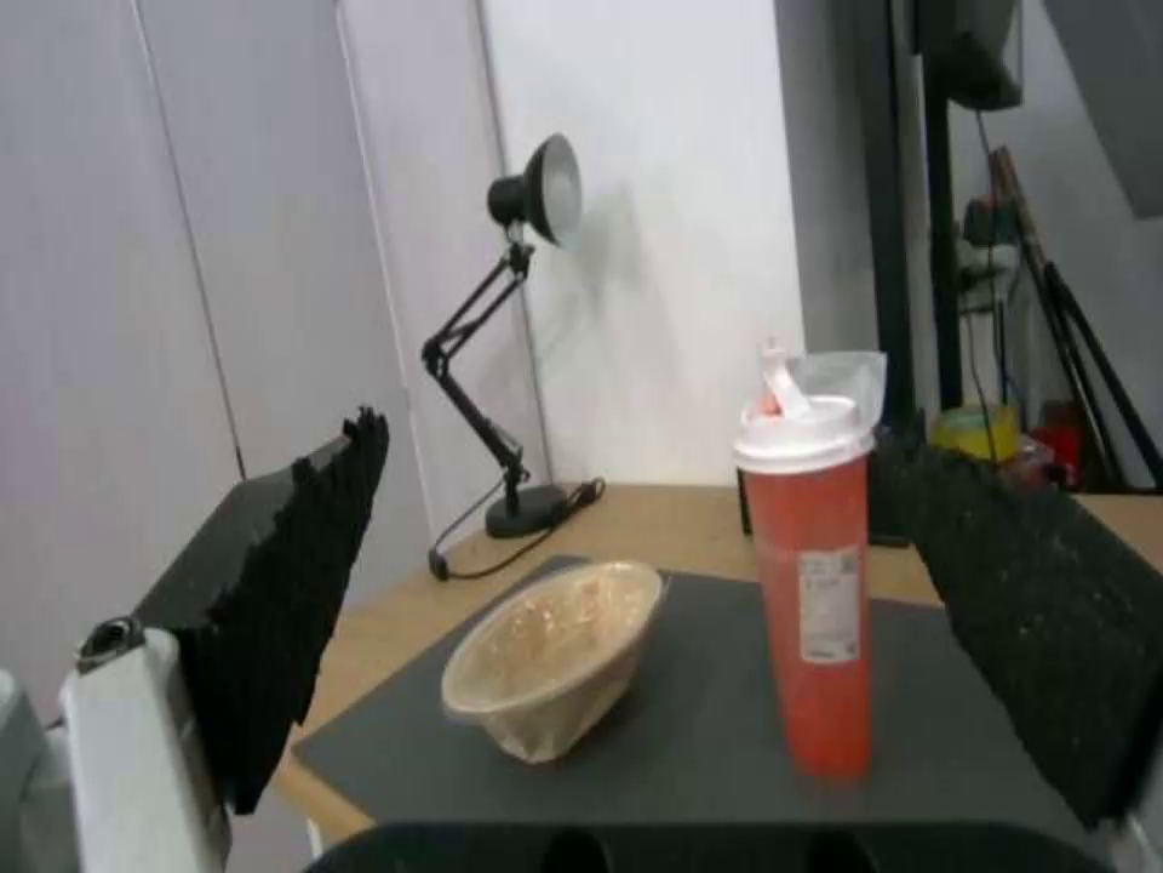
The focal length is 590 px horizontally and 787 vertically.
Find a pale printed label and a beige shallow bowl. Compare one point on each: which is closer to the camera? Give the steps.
Pale printed label: at (830, 574), depth ≈ 36.9 cm
Beige shallow bowl: at (546, 662), depth ≈ 55.0 cm
Comparison: 36.9 < 55.0
Closer: pale printed label
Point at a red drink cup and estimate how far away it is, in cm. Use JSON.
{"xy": [801, 462], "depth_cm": 35.6}
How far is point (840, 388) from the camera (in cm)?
71.0
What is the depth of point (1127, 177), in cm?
155.7
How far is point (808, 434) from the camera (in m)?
0.362
